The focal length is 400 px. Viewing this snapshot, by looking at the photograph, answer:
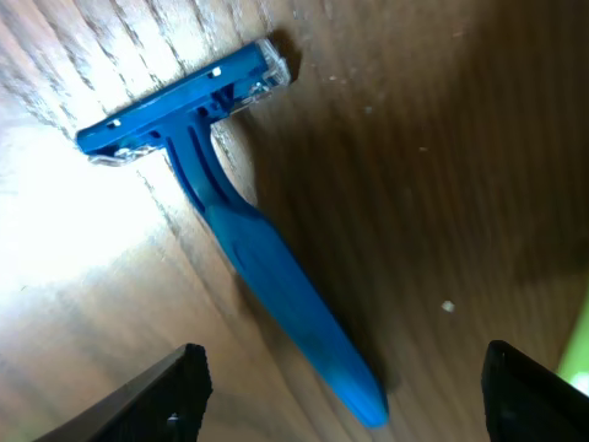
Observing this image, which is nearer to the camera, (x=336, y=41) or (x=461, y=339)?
(x=336, y=41)

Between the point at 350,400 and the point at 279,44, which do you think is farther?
the point at 350,400

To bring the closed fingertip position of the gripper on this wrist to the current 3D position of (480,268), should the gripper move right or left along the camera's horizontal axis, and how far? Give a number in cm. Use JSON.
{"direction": "right", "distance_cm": 4.1}

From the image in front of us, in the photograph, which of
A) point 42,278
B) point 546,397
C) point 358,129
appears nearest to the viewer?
point 546,397

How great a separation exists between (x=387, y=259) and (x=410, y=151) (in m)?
0.030

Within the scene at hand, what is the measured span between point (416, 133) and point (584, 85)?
36mm

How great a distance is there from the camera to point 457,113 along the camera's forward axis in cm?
8.3

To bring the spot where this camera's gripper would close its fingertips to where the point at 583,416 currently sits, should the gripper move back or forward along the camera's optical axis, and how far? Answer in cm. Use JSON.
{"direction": "back", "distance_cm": 3.9}

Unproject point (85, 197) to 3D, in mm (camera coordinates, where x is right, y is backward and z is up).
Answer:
(-49, -99, 6)

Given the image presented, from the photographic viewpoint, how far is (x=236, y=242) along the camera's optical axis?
8.3cm

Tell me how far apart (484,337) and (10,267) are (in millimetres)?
133

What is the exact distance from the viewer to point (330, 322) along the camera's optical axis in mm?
101

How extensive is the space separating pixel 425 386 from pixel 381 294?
4.3 cm

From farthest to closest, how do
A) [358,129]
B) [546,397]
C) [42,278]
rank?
[42,278]
[358,129]
[546,397]

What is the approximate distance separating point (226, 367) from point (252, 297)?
0.030 metres

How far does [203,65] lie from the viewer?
8.2 cm

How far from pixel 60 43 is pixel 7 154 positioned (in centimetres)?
2.9

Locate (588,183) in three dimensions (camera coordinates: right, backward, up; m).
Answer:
(0.070, -0.088, 0.009)

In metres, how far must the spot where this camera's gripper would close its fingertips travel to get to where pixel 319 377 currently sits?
0.036

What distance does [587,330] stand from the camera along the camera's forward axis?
0.336ft

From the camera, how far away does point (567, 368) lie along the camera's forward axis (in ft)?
0.361

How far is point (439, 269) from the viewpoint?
0.339ft

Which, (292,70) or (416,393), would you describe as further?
(416,393)

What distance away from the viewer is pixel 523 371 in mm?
73

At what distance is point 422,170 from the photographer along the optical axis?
90mm

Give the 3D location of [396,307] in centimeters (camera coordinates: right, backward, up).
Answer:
(2.9, -11.1, -2.5)

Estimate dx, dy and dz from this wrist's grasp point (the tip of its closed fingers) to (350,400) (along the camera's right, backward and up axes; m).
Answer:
(0.007, -0.019, -0.018)
